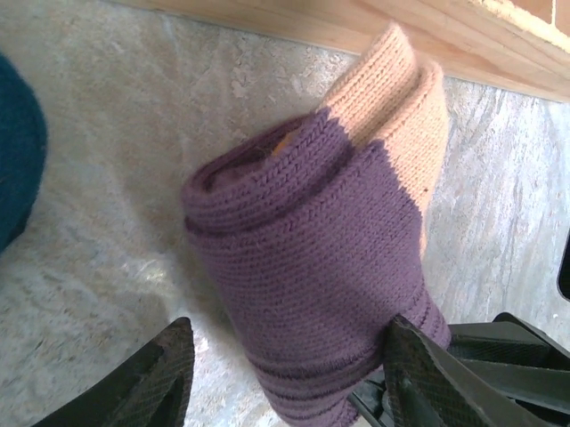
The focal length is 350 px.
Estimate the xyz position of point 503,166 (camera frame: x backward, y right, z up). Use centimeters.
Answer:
(-23.7, 15.1, 3.3)

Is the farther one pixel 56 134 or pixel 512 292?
pixel 512 292

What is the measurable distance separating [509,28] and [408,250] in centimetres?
9.0

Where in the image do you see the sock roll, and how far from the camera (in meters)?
(312, 268), 0.078 meters

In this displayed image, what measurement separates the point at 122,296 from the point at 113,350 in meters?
0.015

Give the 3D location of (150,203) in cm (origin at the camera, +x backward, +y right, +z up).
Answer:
(-9.6, -3.7, 0.3)

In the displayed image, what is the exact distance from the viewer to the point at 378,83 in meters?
0.076

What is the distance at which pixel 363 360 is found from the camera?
9.6 centimetres

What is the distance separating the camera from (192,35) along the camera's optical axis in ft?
0.324

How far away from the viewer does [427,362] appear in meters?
0.068

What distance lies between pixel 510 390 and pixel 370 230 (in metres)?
0.073

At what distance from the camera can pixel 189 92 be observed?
10.0cm

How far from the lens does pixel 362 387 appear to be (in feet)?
0.365

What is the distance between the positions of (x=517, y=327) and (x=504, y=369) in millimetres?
47

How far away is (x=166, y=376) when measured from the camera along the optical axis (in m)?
0.075

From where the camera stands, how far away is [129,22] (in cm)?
8.8

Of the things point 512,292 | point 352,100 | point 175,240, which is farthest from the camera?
point 512,292
